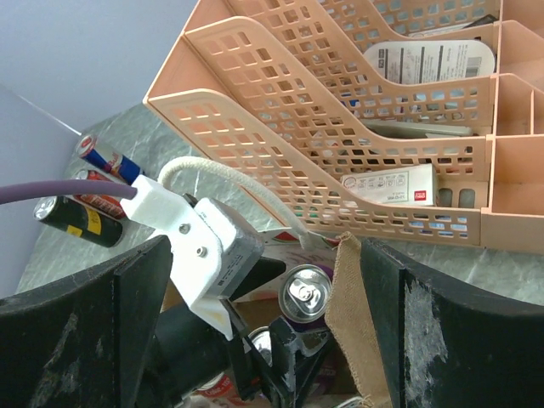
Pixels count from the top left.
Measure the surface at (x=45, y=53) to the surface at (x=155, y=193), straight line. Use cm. ~85.8 cm
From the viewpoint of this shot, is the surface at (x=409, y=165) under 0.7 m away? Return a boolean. True
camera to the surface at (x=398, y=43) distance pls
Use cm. ~43.4 cm
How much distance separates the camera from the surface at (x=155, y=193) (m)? ~0.170 m
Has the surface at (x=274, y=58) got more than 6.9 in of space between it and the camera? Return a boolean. True
